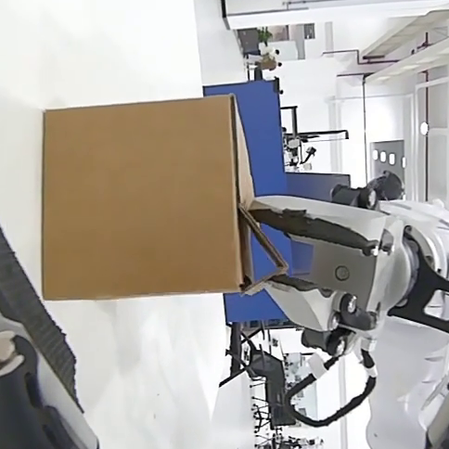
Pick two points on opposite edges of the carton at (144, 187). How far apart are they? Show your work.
True size ≈ 8.1 cm
Edges: (140, 103), (151, 296)
Size in the image = sqrt((151 - 140)^2 + (296 - 103)^2) = 193 px
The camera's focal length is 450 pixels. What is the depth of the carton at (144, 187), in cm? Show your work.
Depth = focal length * true size / size in the image = 450 * 8.1 / 193 = 18.9 cm
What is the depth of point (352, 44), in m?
7.254
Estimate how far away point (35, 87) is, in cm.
18.0
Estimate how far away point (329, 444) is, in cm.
613.6
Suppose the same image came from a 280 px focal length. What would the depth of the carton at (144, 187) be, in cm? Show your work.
Depth = focal length * true size / size in the image = 280 * 8.1 / 193 = 11.8 cm
